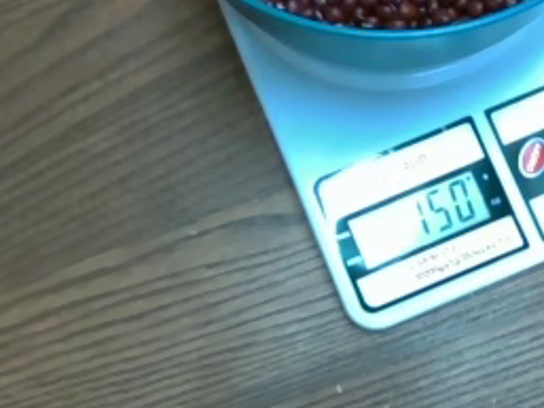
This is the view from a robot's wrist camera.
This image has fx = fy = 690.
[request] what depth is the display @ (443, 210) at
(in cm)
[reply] 27 centimeters.
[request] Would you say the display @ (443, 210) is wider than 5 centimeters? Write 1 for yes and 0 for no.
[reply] 0
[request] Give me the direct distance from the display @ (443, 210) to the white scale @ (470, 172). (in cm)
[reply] 2 centimeters.
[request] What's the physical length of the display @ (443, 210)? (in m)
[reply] 0.05 meters.
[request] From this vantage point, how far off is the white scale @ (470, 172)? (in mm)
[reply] 267 millimeters.
